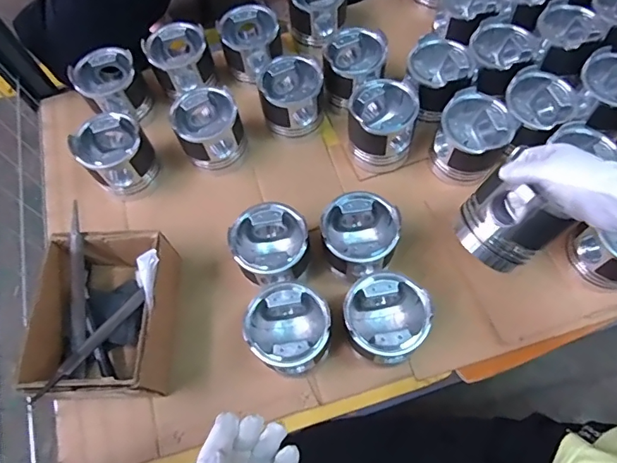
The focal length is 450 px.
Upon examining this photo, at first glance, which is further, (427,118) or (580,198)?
(427,118)

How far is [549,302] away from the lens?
61.0 centimetres

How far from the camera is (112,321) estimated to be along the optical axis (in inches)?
22.64

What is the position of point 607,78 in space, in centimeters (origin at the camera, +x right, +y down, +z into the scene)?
(43.9, -22.4, 66.3)

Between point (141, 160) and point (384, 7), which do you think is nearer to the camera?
point (141, 160)

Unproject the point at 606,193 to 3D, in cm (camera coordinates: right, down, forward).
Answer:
(25.3, -3.2, 38.3)

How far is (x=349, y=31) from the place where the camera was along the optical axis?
2.303 feet

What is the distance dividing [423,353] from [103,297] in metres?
0.434

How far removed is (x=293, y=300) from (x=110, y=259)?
10.92 inches

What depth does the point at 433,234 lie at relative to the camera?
65.2 centimetres

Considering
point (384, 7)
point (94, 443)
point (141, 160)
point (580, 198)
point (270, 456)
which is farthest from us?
point (384, 7)

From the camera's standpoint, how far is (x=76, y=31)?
0.776 meters

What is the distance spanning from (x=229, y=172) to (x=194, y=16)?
655 millimetres

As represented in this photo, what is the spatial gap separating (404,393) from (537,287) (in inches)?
9.24

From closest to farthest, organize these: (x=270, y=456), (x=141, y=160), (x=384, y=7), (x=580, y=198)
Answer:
(x=270, y=456) < (x=580, y=198) < (x=141, y=160) < (x=384, y=7)

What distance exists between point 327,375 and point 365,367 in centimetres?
5.1

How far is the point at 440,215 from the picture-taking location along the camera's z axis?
2.183 feet

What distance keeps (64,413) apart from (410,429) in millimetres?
435

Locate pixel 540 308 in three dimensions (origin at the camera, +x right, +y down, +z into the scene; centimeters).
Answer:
(31.2, 10.3, 60.7)

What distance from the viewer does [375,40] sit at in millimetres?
709

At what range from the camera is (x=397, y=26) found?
84.3cm

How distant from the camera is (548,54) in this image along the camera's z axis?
26.35 inches

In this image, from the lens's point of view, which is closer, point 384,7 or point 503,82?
point 503,82
